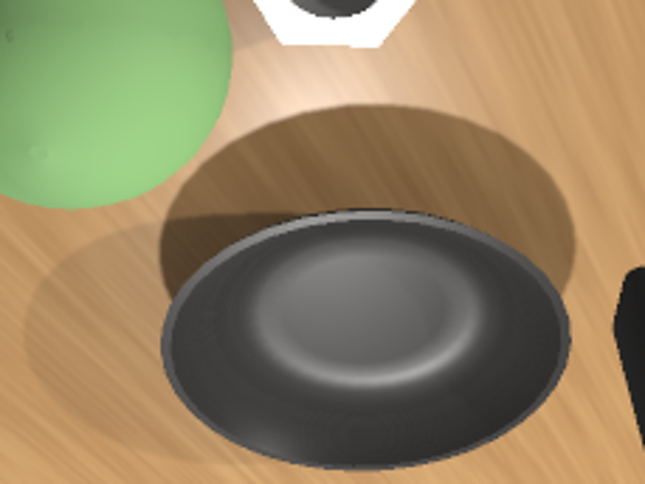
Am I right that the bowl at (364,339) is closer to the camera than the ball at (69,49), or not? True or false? False.
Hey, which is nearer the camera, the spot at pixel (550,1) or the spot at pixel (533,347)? spot at pixel (550,1)
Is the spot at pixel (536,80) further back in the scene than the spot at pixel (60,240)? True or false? False.
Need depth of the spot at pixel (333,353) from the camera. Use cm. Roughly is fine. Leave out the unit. 32
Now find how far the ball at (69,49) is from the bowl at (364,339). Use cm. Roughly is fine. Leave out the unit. 17
